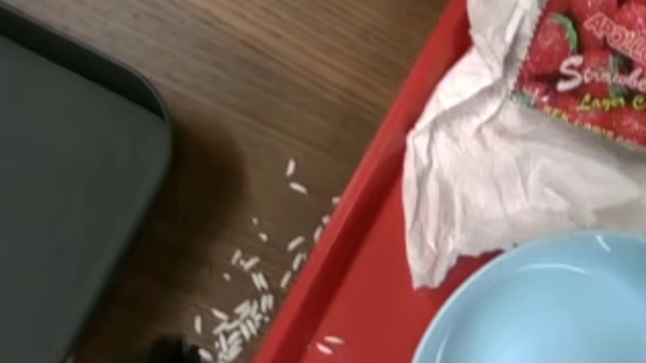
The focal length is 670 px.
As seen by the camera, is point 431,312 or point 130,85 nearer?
point 130,85

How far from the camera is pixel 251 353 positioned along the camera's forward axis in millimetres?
251

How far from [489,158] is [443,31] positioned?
0.160ft

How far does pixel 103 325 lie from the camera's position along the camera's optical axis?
0.253m

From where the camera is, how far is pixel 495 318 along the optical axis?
9.47 inches

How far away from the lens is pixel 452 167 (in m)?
0.240

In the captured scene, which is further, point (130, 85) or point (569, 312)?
point (569, 312)

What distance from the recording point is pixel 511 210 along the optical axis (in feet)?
0.775

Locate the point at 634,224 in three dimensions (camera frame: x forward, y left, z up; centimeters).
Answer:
(23.0, -11.4, -1.6)

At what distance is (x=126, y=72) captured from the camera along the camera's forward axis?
0.209 meters

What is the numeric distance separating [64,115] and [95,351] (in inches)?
3.26

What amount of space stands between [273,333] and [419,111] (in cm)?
9.1

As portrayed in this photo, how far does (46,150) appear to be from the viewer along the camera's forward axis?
249mm

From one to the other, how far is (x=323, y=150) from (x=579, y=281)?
4.21 inches

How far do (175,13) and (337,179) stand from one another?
0.279 feet

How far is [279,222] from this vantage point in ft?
0.822

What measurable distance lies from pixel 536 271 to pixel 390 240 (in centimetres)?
5.5

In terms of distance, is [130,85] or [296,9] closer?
[130,85]

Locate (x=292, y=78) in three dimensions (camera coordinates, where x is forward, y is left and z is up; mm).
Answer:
(251, 10, 38)

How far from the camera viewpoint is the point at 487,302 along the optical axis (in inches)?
9.42

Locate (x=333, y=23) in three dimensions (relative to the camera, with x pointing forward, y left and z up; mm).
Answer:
(251, -5, 60)
